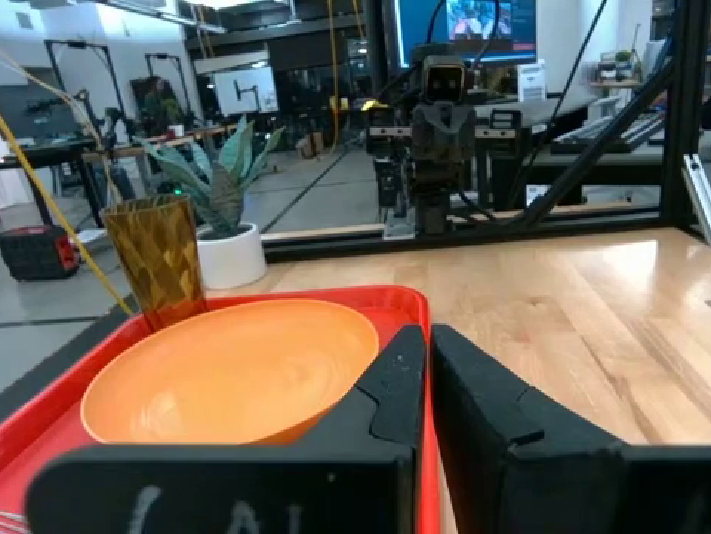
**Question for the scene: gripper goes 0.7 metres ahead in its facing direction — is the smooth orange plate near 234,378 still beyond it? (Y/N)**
N

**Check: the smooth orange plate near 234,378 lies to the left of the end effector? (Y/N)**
Y

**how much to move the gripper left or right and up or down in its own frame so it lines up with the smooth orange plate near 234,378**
0.151 metres to the left and 0.196 metres down

